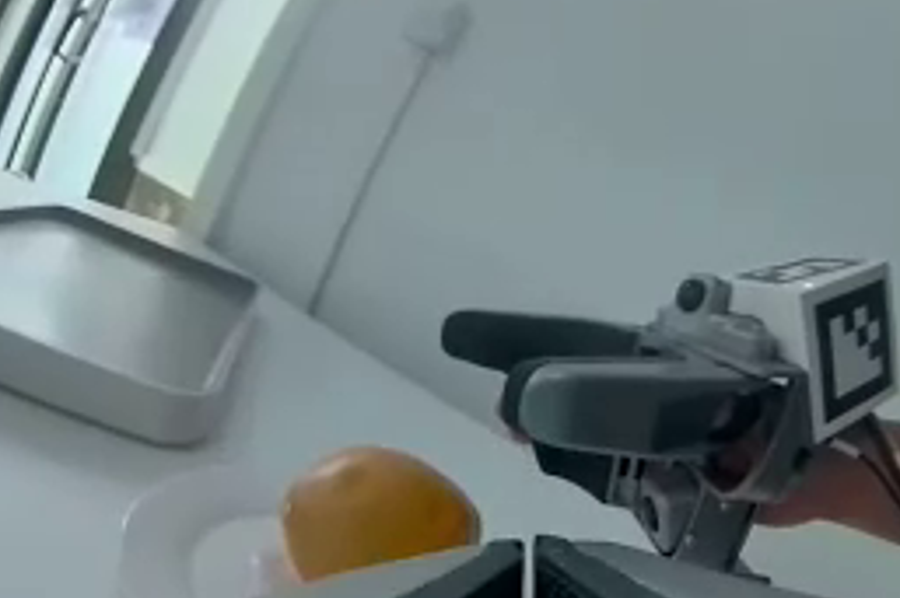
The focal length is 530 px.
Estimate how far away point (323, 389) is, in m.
0.470
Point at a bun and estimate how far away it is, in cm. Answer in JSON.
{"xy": [379, 515], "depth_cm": 19.8}
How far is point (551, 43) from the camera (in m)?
0.777
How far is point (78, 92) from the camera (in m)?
1.791
